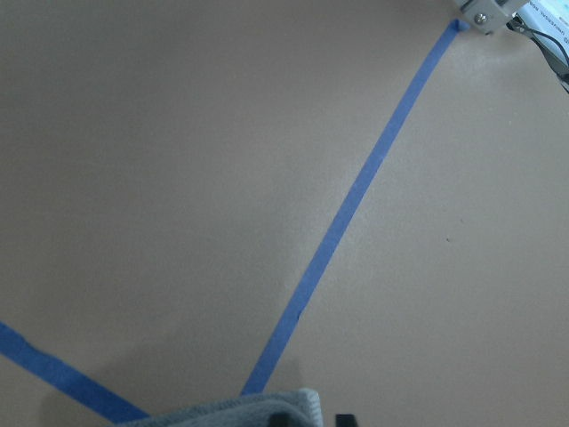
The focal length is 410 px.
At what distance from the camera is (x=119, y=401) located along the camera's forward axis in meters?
0.189

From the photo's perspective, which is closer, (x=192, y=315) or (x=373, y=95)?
(x=192, y=315)

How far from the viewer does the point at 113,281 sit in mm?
199

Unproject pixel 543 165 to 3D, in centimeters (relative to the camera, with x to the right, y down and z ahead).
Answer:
(21.7, -4.2, 34.4)

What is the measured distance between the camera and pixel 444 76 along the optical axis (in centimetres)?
32.1

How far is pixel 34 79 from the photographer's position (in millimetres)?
207

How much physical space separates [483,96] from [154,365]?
31.1cm

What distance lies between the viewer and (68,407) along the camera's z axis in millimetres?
181

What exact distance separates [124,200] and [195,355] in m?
0.086

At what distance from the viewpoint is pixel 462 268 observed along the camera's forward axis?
28.5cm

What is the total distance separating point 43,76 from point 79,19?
0.040 m

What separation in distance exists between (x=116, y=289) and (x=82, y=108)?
0.095 meters

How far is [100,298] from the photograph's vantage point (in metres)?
0.196

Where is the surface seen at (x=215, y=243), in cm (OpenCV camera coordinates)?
(-3.7, 1.5, 22.3)

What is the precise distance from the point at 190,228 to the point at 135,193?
0.033 meters

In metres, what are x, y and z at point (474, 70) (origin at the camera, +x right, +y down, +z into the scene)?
(0.155, -0.118, 0.336)

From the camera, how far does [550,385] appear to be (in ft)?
0.955

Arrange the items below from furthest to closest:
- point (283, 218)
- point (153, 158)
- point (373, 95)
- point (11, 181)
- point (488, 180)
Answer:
point (488, 180)
point (373, 95)
point (283, 218)
point (153, 158)
point (11, 181)

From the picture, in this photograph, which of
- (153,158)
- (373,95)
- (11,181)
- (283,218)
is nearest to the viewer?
(11,181)

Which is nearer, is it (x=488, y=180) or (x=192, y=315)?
(x=192, y=315)

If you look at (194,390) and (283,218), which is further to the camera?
(283,218)

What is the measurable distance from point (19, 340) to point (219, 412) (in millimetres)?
94

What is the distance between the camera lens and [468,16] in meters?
0.343
